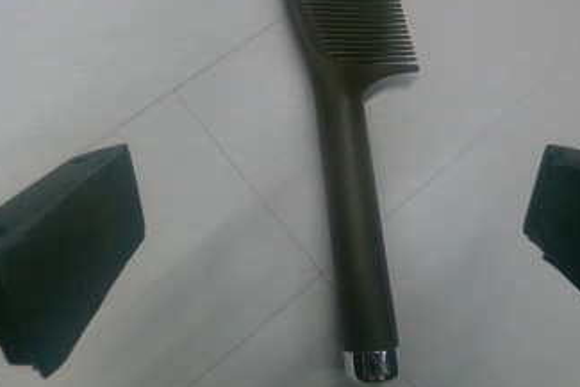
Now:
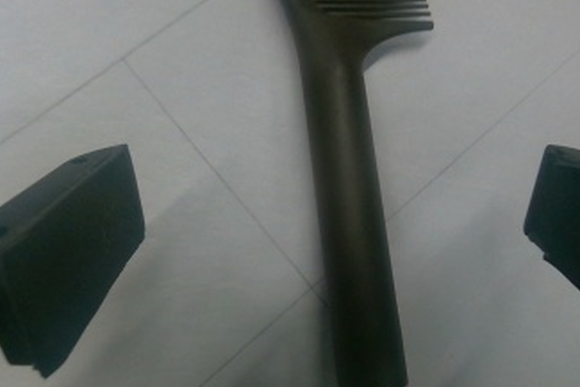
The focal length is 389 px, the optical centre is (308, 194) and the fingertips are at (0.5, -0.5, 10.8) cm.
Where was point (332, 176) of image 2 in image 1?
[340, 182]
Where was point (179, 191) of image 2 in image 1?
[216, 195]
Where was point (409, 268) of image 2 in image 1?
[402, 261]
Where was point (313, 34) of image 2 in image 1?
[324, 73]
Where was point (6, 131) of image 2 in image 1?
[82, 144]
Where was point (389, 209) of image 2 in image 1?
[385, 211]
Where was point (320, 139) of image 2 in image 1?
[330, 154]
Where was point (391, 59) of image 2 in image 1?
[386, 93]
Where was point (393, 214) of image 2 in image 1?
[388, 216]
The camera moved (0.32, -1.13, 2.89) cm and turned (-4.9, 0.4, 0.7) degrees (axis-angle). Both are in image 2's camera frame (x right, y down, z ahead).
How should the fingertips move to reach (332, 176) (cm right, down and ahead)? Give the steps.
Same point in image 1: (340, 182)
Lens distortion: small
Corrected for the turn = (340, 182) rotated by (4.9, -0.4, -0.7) degrees = (337, 148)
Disparity in y = 148 - 176 = -28 px
Pixels from centre = 148 - 194 = -46 px
Depth = (focal length * move down - pixels from centre * move ahead) / disparity = (389 * (-1.13) - (-46) * 2.89) / (-28) = (-439.57 - (-132.94)) / (-28) = -306.63 / (-28) = 11.0 cm
Right of the camera = (x - centre x) * depth / focal length = (332 - 308) * 11.0 / 389 = 0.7 cm
Down from the camera = (y - centre y) * depth / focal length = (176 - 194) * 11.0 / 389 = -0.5 cm
Offset = (right, down, depth) - fingertips = (0.7, -0.5, 11.0) - (0.5, -0.5, 10.8) = (0.2, 0.0, 0.2) cm
If I closed now, would that point be between the fingertips? yes
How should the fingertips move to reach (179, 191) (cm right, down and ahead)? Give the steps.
Same point in image 1: (216, 195)
Lens distortion: small
Corrected for the turn = (216, 195) rotated by (4.9, -0.4, -0.7) degrees = (213, 163)
Disparity in x = 213 - 179 = 34 px
Pixels from centre = 213 - 308 = -95 px
Depth = (focal length * move right - pixels from centre * move ahead) / disparity = (389 * 0.32 - (-95) * 2.89) / 34 = (124.48 - (-274.55)) / 34 = 399.03 / 34 = 11.7 cm
Right of the camera = (x - centre x) * depth / focal length = (179 - 308) * 11.7 / 389 = -3.9 cm
Down from the camera = (y - centre y) * depth / focal length = (191 - 194) * 11.7 / 389 = -0.1 cm
Offset = (right, down, depth) - fingertips = (-3.9, -0.1, 11.7) - (0.5, -0.5, 10.8) = (-4.4, 0.4, 0.9) cm
If I closed now, would that point be between the fingertips? maybe
